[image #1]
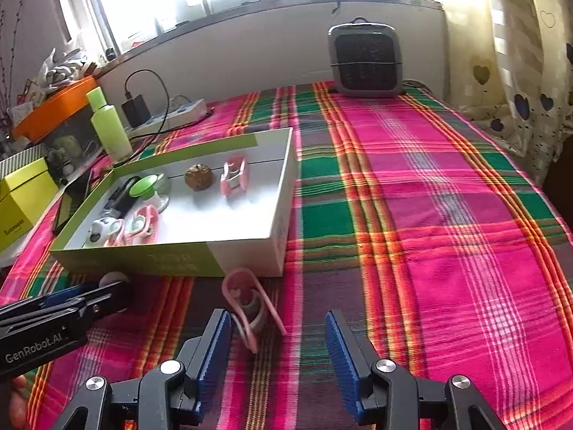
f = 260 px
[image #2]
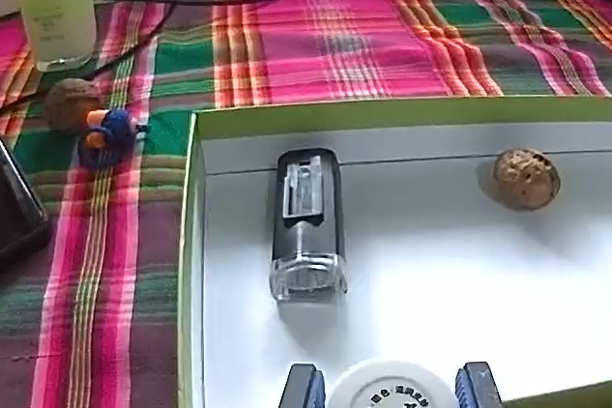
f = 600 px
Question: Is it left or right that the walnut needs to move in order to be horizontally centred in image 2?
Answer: left

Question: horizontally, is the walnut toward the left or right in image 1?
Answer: left

